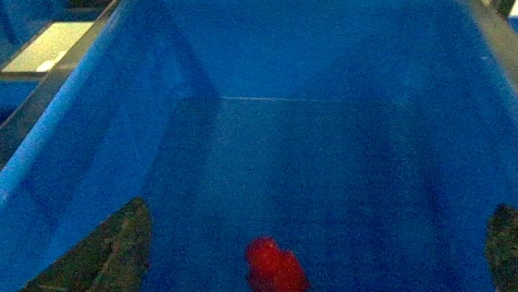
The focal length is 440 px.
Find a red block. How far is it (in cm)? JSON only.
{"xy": [278, 276], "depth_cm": 31.7}
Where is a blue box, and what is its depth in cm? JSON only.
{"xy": [85, 129], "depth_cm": 31.9}
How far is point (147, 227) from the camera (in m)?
0.101
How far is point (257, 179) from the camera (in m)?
0.464
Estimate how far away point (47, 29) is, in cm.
92.6
